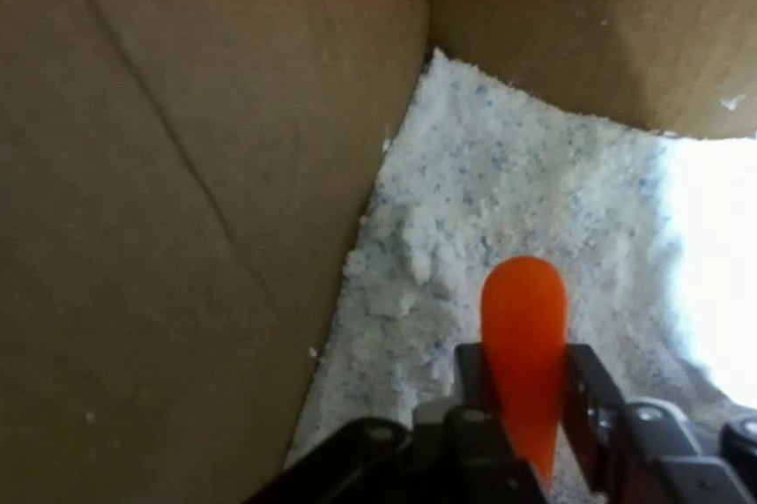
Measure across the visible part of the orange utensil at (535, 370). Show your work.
True size ≈ 1.9 cm
Endpoints: (486, 369), (563, 372)
Apparent size = √((563 - 486)² + (372 - 369)²) = 77 px
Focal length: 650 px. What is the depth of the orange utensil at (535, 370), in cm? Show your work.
Depth = focal length · true size / apparent size = 650 · 1.9 / 77 = 16.0 cm
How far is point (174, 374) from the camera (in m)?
0.112
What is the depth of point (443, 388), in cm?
18.3
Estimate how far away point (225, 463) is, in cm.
14.4
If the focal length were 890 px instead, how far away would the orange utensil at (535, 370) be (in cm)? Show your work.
Depth = focal length · true size / apparent size = 890 · 1.9 / 77 = 22.0 cm
